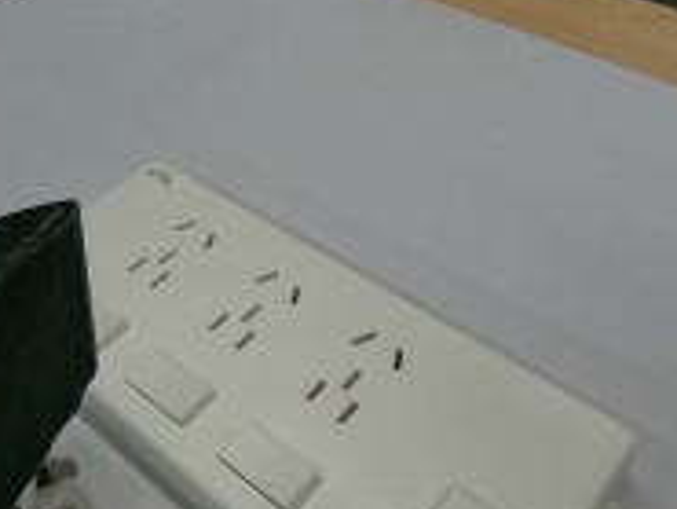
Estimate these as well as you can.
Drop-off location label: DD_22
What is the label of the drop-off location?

DD_22

Does the point at x=23, y=162 or the white power strip at x=331, y=415 sit farther from the camera?

The point at x=23, y=162

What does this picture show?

A white power strip with sockets and switches lies on a pale grey surface, with a dark object at the left edge and a strip of light wood in the top right corner.

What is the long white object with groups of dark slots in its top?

It is a power strip.

